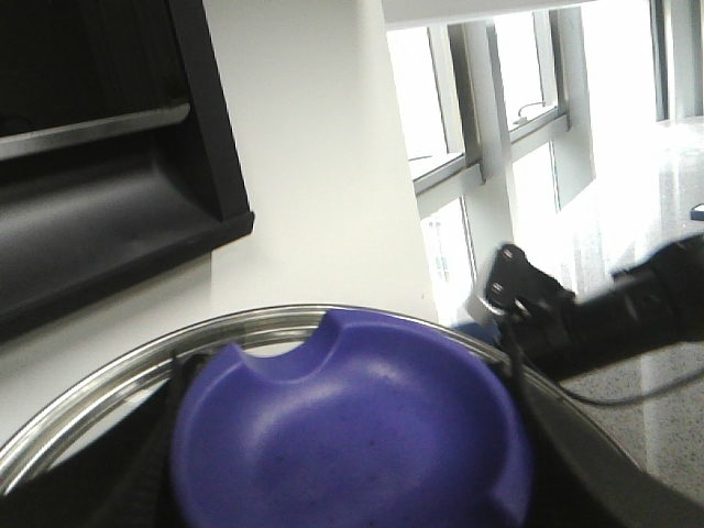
what is distance of point (221, 336) to the camera
Measure in mm.
165
Work out how far point (359, 63) is from the camera's viewpoint. Measure in mm.
729
Is the purple knob at (352, 429) further away from the camera than the pale grey bracket at (482, 305)? Answer yes or no.
No.
In terms of distance to the camera, which is greater: point (646, 349) or point (69, 477)?
point (646, 349)
